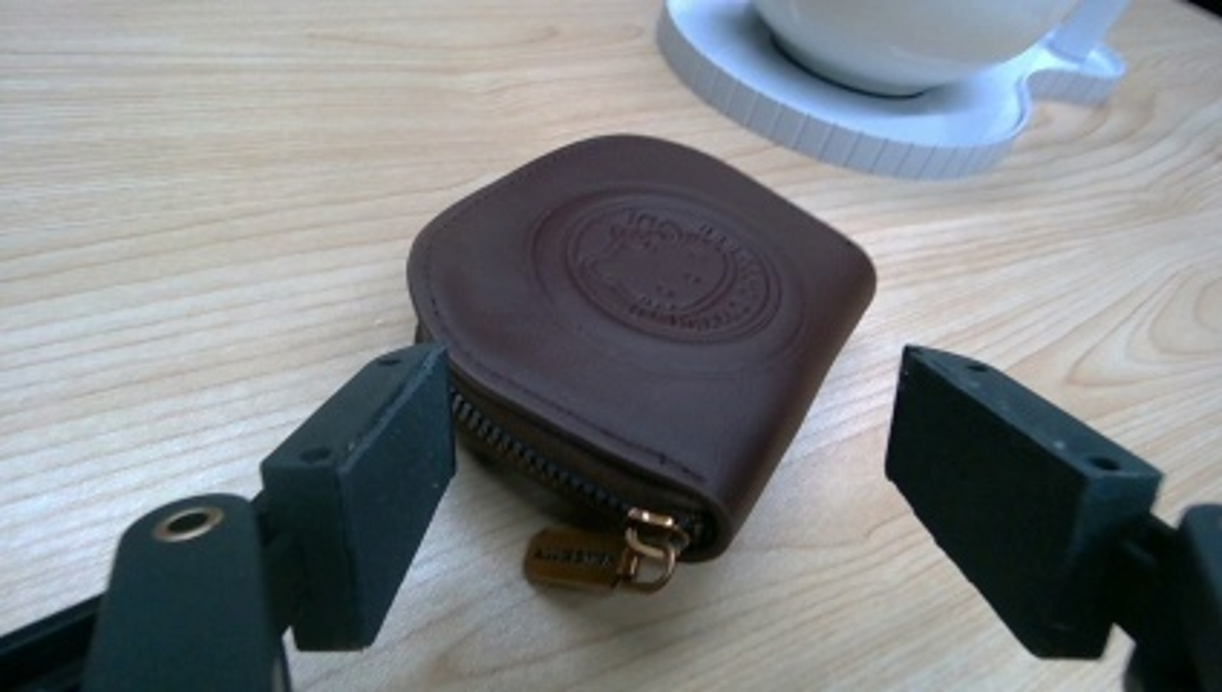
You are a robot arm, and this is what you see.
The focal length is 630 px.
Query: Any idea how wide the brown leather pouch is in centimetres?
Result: 8.3 cm
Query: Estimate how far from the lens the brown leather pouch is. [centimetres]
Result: 13.1 cm
